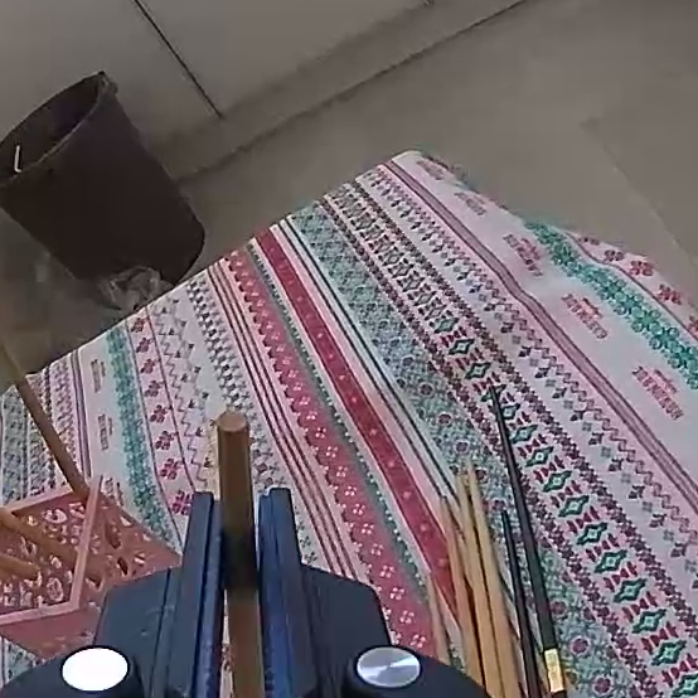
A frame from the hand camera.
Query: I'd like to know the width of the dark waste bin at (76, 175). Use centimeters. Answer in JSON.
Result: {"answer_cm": 21.3}
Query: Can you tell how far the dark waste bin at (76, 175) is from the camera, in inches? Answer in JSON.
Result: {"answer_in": 40.9}
